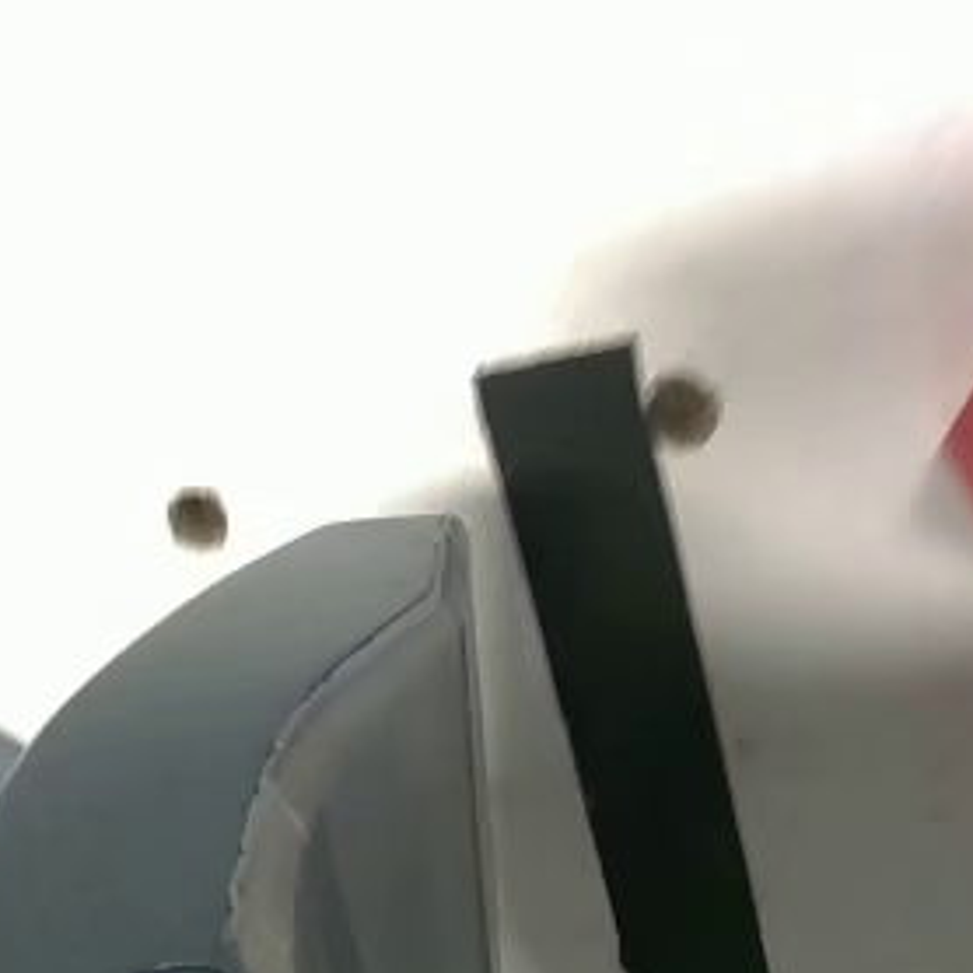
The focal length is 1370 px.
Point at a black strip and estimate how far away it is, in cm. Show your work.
Pixel: (568, 435)
Endpoints: (567, 738), (707, 707)
Apparent size = √((707 − 567)² + (738 − 707)²) = 143 px
Actual size ≈ 1.9 cm
Distance from the camera = focal length × actual size ÷ apparent size = 1370 × 1.9 ÷ 143 = 18.2 cm
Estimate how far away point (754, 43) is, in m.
0.15
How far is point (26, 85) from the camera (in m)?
0.16
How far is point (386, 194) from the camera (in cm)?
16.0
